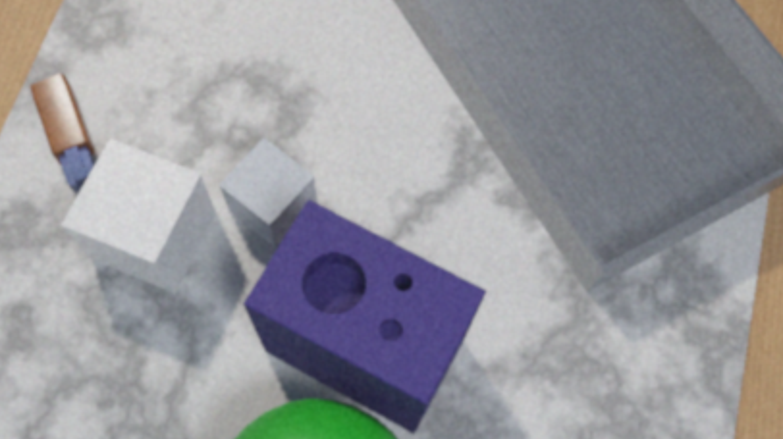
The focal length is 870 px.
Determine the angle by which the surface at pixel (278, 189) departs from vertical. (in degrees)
around 90 deg

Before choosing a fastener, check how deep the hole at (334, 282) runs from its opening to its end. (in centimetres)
around 1.2 cm

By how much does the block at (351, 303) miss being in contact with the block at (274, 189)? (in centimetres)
around 1.7 cm

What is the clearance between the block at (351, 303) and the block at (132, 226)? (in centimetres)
around 4.3 cm

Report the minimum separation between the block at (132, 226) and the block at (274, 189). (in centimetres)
around 0.5 cm

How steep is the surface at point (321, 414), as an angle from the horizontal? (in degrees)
around 52 deg

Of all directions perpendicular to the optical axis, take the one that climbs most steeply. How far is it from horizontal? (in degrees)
around 22 deg

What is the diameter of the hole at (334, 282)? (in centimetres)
around 2.1 cm

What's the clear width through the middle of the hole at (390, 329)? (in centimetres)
around 0.7 cm

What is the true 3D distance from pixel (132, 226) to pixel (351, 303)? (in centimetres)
around 8.8 cm

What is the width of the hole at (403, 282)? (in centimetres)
around 0.6 cm

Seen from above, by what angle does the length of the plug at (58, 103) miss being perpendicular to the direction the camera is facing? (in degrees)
around 66 deg

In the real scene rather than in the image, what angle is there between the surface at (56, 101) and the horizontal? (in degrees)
around 0 deg

